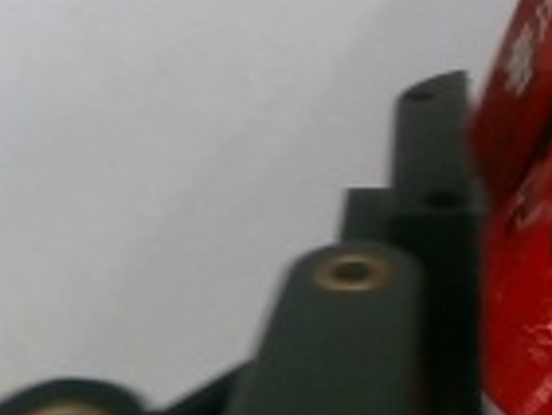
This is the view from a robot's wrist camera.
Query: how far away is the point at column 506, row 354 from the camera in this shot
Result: The depth is 0.113 m.
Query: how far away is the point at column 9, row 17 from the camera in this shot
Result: The depth is 0.177 m.
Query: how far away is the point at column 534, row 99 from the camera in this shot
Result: The depth is 0.101 m.
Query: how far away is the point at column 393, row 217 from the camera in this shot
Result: The depth is 0.080 m.
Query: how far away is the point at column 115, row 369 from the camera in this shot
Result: The depth is 0.137 m.
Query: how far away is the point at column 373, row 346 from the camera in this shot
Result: The depth is 0.067 m.
